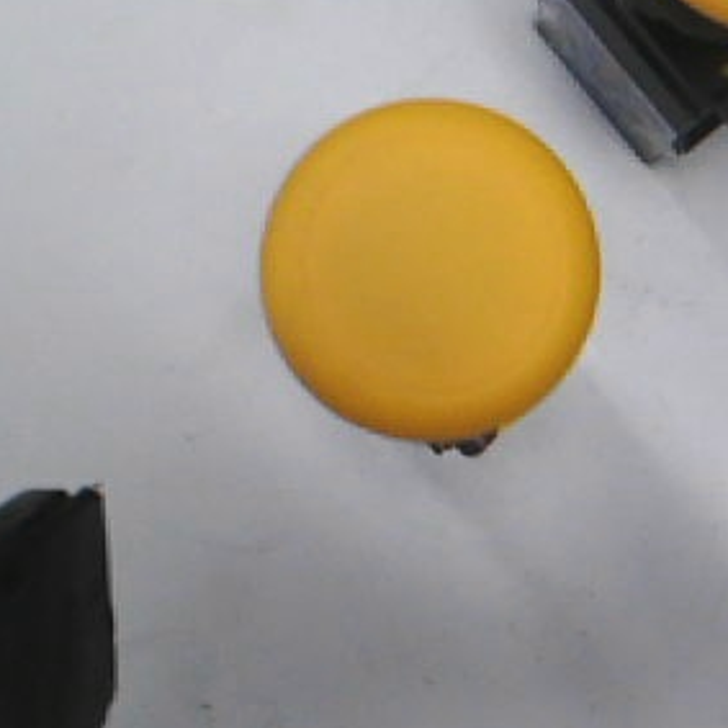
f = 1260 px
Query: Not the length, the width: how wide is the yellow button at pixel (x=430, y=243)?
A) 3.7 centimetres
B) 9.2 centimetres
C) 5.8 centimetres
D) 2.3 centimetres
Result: A
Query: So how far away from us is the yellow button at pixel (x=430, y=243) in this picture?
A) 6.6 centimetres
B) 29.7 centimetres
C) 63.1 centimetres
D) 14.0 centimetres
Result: D
